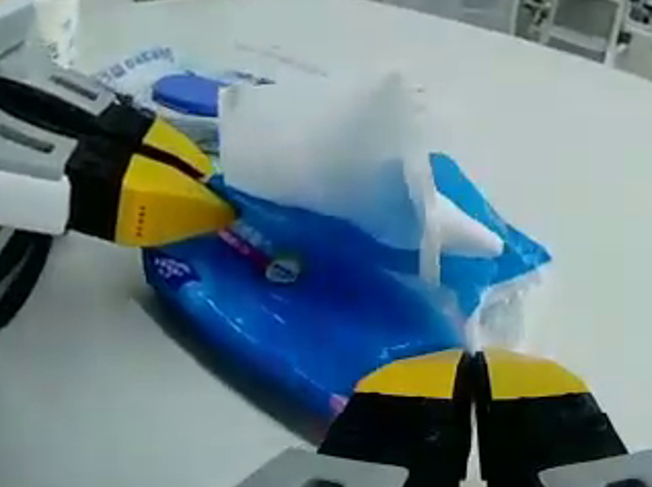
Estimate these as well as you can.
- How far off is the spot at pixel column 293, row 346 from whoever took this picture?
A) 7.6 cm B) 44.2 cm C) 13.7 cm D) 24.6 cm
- C
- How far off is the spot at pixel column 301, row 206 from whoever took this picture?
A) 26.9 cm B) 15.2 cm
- B
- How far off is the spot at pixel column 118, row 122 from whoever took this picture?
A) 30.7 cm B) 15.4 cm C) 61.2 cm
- B
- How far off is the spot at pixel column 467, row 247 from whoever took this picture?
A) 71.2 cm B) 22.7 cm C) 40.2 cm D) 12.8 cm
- D
